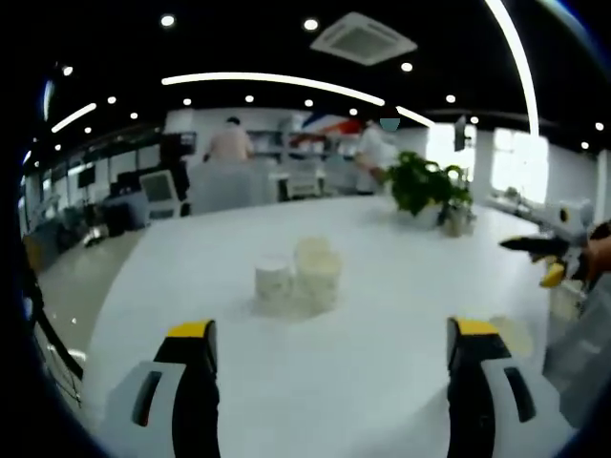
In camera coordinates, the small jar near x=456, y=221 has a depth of 0.673 m.
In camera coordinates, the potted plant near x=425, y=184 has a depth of 0.656 m.
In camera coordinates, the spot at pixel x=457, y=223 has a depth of 0.672 m.
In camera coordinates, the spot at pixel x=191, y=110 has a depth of 3.373 m.
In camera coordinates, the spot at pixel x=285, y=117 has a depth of 4.737 m.
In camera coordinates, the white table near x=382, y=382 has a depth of 0.194 m.
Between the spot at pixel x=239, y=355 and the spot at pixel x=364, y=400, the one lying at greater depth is the spot at pixel x=239, y=355.
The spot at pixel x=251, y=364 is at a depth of 0.211 m.
